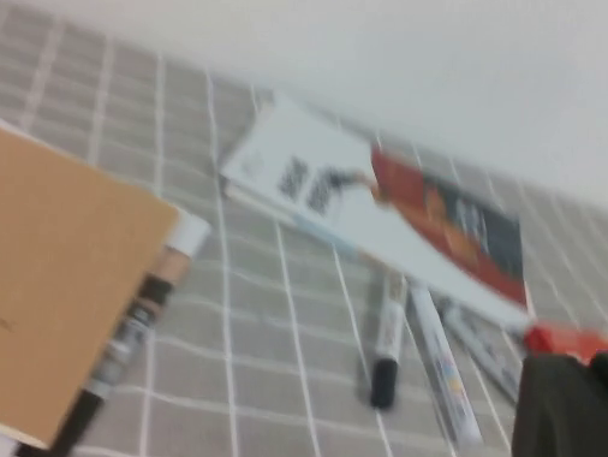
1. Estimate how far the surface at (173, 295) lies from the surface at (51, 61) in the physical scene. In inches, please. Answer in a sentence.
Taking depth into account, the surface at (51, 61) and the surface at (173, 295) are 10.7 in apart.
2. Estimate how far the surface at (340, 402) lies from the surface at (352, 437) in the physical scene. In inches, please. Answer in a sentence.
Taking depth into account, the surface at (352, 437) and the surface at (340, 402) are 0.9 in apart.
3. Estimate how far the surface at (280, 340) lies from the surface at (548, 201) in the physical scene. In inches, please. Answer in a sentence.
Taking depth into account, the surface at (548, 201) and the surface at (280, 340) are 19.4 in apart.
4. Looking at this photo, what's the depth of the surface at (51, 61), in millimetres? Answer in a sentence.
From the viewpoint of this photo, the surface at (51, 61) is 603 mm away.
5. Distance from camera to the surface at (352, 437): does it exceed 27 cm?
yep
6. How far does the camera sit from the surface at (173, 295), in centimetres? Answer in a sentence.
Along the camera's viewing axis, the surface at (173, 295) is 44.2 cm out.
